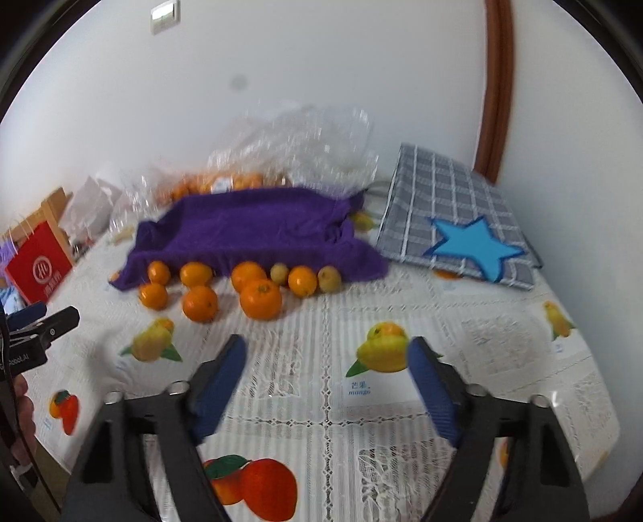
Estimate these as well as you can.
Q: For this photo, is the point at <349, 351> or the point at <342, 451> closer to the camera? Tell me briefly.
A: The point at <342, 451>, by the look of it.
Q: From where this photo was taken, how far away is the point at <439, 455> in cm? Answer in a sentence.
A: That's 13.4 cm.
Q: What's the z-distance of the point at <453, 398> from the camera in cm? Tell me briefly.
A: Close to 6.6 cm.
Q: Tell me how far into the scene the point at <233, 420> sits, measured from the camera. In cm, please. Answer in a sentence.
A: I'd estimate 16.2 cm.
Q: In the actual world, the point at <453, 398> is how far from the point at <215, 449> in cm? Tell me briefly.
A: approx 17.5 cm
